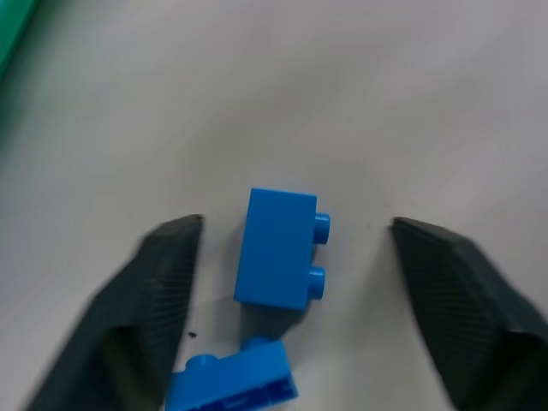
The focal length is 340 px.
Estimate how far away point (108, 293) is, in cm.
6.5
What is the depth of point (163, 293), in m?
0.068
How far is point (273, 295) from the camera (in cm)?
8.9
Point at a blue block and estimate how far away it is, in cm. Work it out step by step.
Pixel: (278, 276)
Endpoints: (277, 307), (292, 193)
Size in pixels = sqrt((292 - 277)^2 + (307 - 193)^2) = 115 px
Real size: about 3.2 cm
Distance from the camera = focal length * real size / size in pixels = 340 * 3.2 / 115 = 9.5 cm
